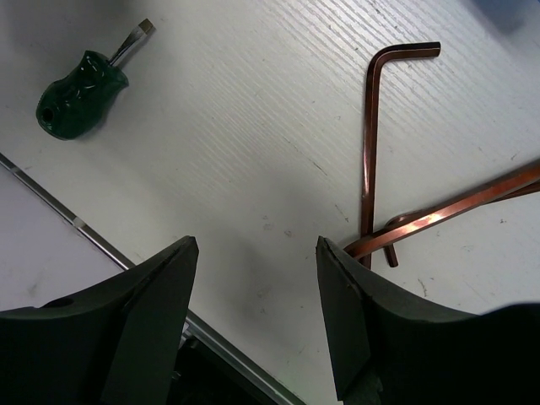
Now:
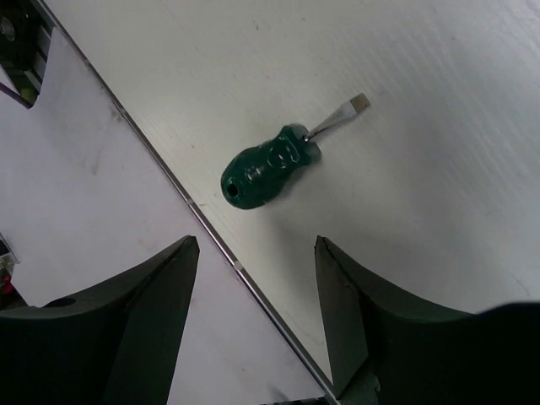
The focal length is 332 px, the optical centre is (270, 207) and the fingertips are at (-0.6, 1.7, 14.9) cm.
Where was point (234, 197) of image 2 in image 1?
[52, 124]
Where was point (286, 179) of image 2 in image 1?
[101, 105]
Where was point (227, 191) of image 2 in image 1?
[42, 117]
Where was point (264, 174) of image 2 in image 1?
[76, 95]
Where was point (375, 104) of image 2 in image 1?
[159, 28]
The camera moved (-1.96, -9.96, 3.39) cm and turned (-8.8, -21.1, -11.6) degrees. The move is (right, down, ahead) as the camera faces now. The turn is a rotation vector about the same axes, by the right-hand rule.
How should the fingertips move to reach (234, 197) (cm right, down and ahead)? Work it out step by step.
Match in image 1: (52, 124)
Lens distortion: small
With the camera's turn undone = (52, 124) rotated by (8.8, 21.1, 11.6) degrees = (214, 56)
Shift in y = 56 − 197 = -141 px
Pixels from centre = 56 − 207 = -151 px
Depth = (focal length × move down − pixels from centre × move ahead) ÷ shift = (332 × (-9.96) − (-151) × 3.39) ÷ (-141) = (-3306.72 − (-511.89)) ÷ (-141) = -2794.83 ÷ (-141) = 19.8 cm
Right of the camera = (x − centre x) × depth ÷ focal length = (234 − 270) × 19.8 ÷ 332 = -2.1 cm
Down from the camera = (y − centre y) × depth ÷ focal length = (197 − 207) × 19.8 ÷ 332 = -0.6 cm
Offset = (right, down, depth) − fingertips = (-2.1, -0.6, 19.8) − (-0.6, 1.7, 14.9) = (-1.5, -2.3, 4.9) cm
Between the fingers? no
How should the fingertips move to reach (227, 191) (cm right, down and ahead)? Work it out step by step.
Match in image 1: (42, 117)
Lens distortion: small
With the camera's turn undone = (42, 117) rotated by (8.8, 21.1, 11.6) degrees = (207, 48)
Shift in y = 48 − 191 = -143 px
Pixels from centre = 48 − 207 = -159 px
Depth = (focal length × move down − pixels from centre × move ahead) ÷ shift = (332 × (-9.96) − (-159) × 3.39) ÷ (-143) = (-3306.72 − (-539.01)) ÷ (-143) = -2767.71 ÷ (-143) = 19.4 cm
Right of the camera = (x − centre x) × depth ÷ focal length = (227 − 270) × 19.4 ÷ 332 = -2.5 cm
Down from the camera = (y − centre y) × depth ÷ focal length = (191 − 207) × 19.4 ÷ 332 = -0.9 cm
Offset = (right, down, depth) − fingertips = (-2.5, -0.9, 19.4) − (-0.6, 1.7, 14.9) = (-1.9, -2.6, 4.5) cm
Between the fingers? no
